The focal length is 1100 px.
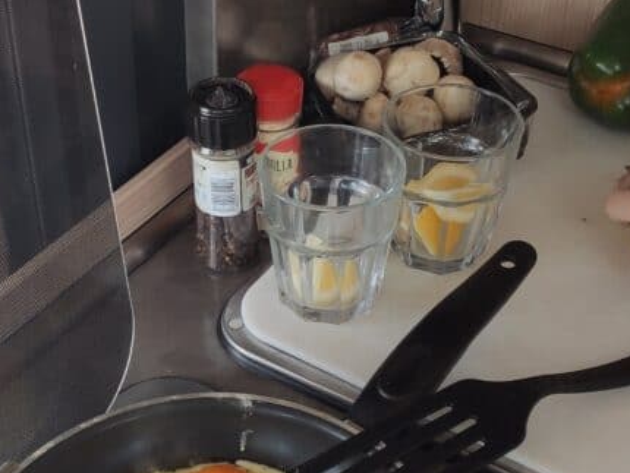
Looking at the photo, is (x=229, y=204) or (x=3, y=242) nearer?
(x=3, y=242)

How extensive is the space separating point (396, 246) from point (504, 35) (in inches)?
16.5

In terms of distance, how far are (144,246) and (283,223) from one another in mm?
160

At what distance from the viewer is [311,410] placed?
2.35 feet

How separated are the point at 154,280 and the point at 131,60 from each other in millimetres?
184

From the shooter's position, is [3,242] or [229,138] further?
[229,138]

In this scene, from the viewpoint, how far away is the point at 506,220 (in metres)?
1.00

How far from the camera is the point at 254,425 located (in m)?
0.73

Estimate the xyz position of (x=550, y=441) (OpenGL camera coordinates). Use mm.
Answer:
(167, -146, -785)

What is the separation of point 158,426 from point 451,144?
1.32 feet

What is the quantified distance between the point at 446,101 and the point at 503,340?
238 millimetres

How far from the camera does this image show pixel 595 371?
0.81 metres

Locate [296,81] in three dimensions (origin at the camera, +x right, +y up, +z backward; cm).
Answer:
(-2, 13, -92)

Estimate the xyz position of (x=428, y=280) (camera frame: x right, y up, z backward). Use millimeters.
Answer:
(95, -37, -930)

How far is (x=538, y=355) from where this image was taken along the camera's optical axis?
859 millimetres

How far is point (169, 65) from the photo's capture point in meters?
0.97

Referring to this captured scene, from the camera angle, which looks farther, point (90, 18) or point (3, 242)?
point (90, 18)

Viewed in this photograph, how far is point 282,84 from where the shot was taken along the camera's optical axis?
908 mm

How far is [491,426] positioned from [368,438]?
0.10 m

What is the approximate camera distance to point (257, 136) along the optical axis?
2.90 ft

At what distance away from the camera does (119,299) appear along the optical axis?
0.79 m
